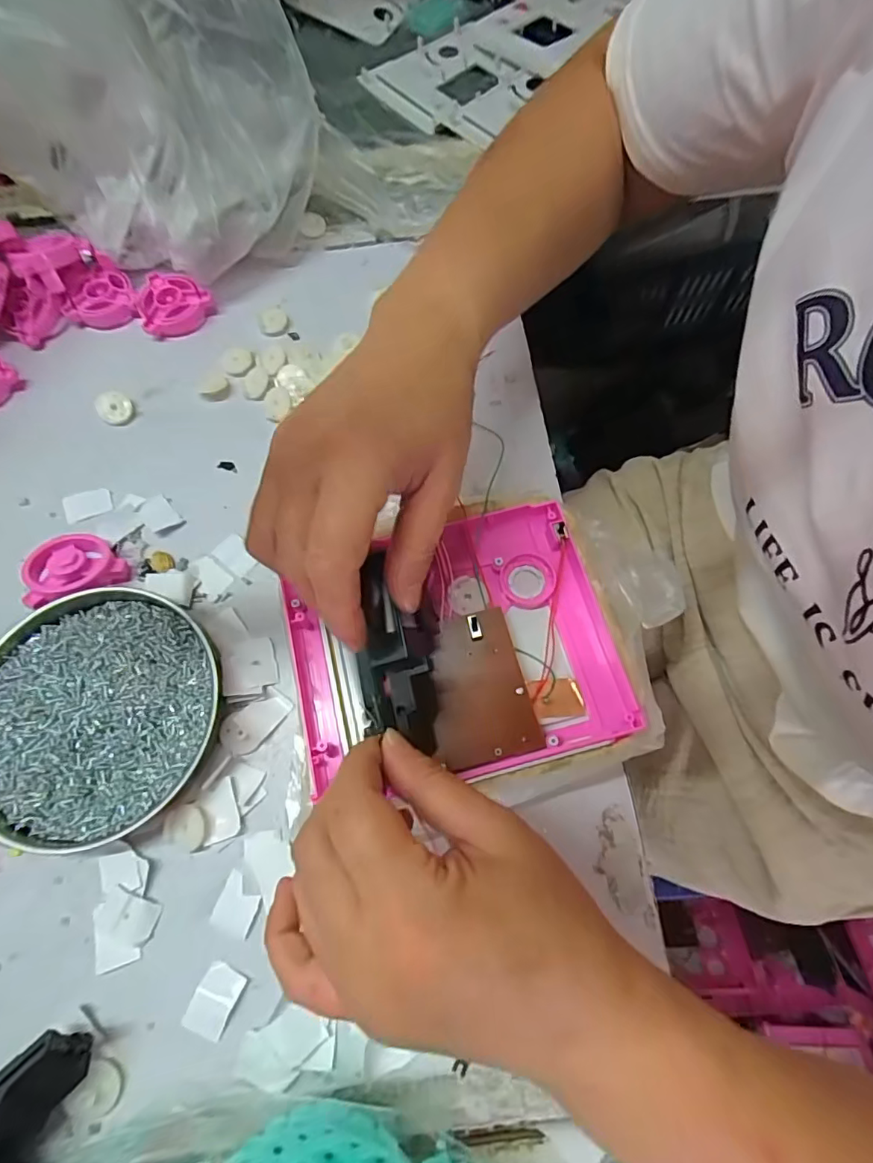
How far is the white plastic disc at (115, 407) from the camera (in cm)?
37.6
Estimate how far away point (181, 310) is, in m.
0.398
